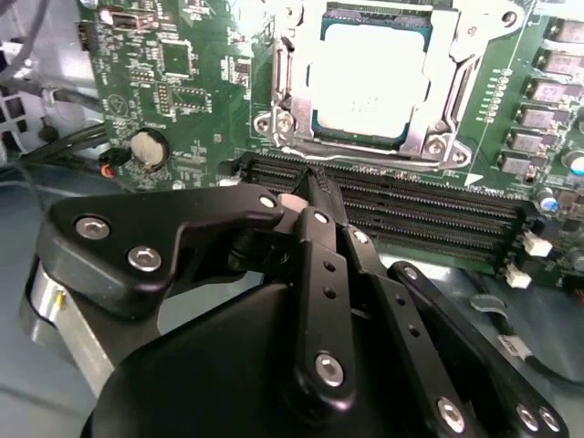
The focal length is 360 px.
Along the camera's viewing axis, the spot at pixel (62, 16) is 19 cm out.
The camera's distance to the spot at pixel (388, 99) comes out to 15 cm.
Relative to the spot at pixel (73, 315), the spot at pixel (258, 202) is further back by 4 cm.
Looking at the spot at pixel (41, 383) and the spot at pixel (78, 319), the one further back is the spot at pixel (41, 383).
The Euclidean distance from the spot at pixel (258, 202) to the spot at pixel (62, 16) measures 17 cm.
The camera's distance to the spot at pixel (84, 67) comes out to 21 cm.
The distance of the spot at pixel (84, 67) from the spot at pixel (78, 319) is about 19 cm.
